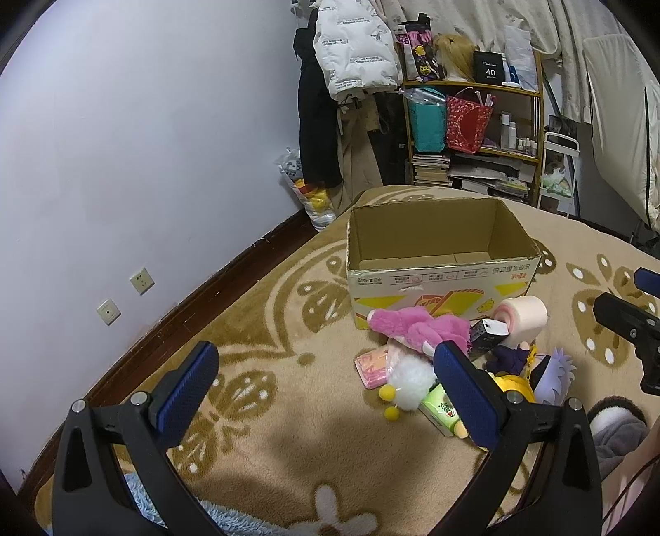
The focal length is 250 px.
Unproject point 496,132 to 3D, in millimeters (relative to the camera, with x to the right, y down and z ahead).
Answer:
(853, -688, 932)

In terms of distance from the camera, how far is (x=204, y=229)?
1.043 m

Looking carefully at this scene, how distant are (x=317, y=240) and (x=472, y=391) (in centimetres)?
49.9

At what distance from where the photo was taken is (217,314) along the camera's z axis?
1.101m

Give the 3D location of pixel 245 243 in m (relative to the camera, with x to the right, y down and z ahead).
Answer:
(-0.415, -0.133, 1.250)

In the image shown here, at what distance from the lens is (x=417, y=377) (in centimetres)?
22.0

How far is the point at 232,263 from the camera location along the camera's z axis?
1.201m

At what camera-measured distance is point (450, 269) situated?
24.9cm

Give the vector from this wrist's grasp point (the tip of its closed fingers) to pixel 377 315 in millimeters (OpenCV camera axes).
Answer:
(56, 16, 142)

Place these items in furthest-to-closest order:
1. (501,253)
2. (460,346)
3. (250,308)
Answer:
1. (250,308)
2. (501,253)
3. (460,346)

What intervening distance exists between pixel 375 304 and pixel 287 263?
0.249m

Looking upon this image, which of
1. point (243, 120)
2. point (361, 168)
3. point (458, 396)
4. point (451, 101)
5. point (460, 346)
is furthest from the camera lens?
point (361, 168)

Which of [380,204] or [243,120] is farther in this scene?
[243,120]

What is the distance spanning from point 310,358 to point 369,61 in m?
1.003

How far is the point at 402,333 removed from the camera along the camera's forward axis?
0.824 ft

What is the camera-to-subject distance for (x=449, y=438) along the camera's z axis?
0.200 meters

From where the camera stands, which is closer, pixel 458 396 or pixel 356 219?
pixel 458 396

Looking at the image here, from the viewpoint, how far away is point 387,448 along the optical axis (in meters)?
0.207

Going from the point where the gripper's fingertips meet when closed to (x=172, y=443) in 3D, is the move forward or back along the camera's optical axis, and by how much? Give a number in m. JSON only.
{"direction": "back", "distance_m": 0.075}

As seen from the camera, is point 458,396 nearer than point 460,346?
Yes

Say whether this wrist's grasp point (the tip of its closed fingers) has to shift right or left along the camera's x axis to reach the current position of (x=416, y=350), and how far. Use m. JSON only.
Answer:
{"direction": "right", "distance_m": 0.094}

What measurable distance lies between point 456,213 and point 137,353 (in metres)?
1.236

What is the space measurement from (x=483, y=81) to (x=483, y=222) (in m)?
0.962

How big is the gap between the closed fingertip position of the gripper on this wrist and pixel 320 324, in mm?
245

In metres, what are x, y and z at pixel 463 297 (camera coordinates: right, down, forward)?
(0.168, 0.034, 0.278)

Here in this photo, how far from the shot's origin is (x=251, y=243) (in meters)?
1.282

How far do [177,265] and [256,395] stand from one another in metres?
0.916
